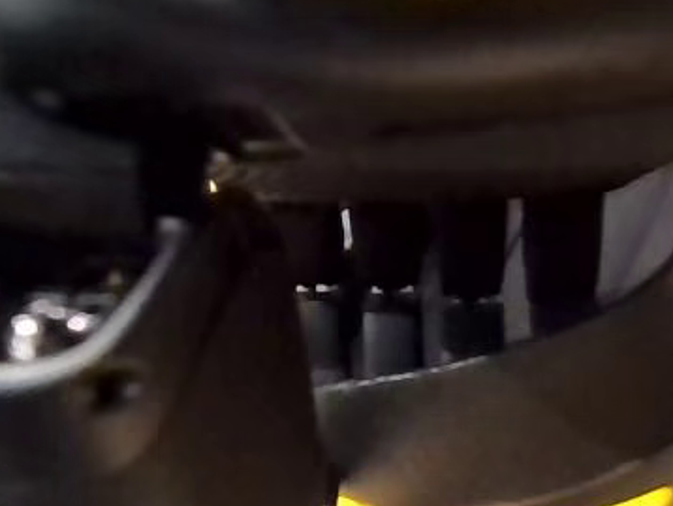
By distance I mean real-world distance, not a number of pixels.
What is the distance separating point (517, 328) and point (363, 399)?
28 mm

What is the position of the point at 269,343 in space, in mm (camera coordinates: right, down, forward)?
(-8, 10, 65)

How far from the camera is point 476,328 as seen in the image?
8.8 cm

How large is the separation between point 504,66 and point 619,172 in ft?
0.077

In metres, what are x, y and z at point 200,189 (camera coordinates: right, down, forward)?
(-0.013, -0.006, 0.058)

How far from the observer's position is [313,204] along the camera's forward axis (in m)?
0.098

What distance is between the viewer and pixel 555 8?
0.154 feet

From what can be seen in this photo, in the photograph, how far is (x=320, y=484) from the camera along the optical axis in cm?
7.8

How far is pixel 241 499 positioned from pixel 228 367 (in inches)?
0.59

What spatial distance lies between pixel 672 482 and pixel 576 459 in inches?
1.05

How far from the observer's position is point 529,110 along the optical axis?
0.053 metres

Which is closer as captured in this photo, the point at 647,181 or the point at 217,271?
the point at 217,271

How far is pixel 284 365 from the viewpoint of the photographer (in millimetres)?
68

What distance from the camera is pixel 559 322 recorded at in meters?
0.086

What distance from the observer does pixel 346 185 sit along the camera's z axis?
0.064m

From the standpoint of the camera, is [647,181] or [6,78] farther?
[647,181]

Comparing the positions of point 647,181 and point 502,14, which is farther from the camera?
point 647,181

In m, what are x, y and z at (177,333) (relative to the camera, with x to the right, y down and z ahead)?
(-0.015, 0.008, 0.053)

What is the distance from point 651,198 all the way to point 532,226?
0.023 meters

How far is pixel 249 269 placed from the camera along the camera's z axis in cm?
6.2
